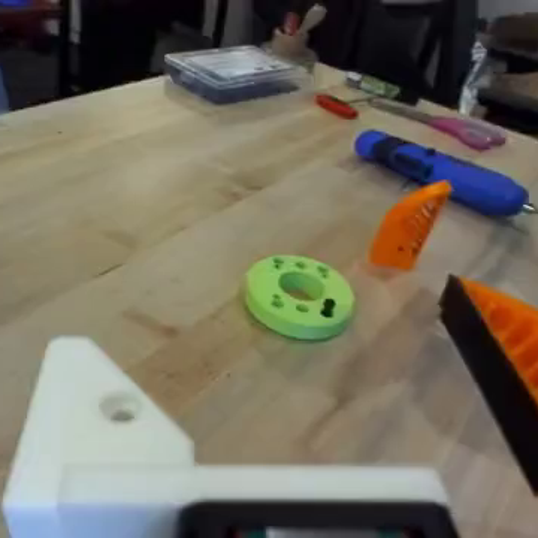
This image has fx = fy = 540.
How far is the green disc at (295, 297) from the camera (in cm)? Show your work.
Real size ≈ 8.7 cm
Endpoints: (245, 297), (353, 297)
Apparent size = 353 - 245 = 108 px
Depth = focal length · real size / apparent size = 540 · 8.7 / 108 = 43.5 cm
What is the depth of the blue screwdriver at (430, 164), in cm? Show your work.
Real size ≈ 22.2 cm
Endpoints: (362, 133), (533, 213)
Apparent size = √((533 - 362)² + (213 - 133)²) = 189 px
Depth = focal length · real size / apparent size = 540 · 22.2 / 189 = 63.4 cm
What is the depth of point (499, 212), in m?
0.61
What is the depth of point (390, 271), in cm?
50.9
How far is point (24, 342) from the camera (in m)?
0.38
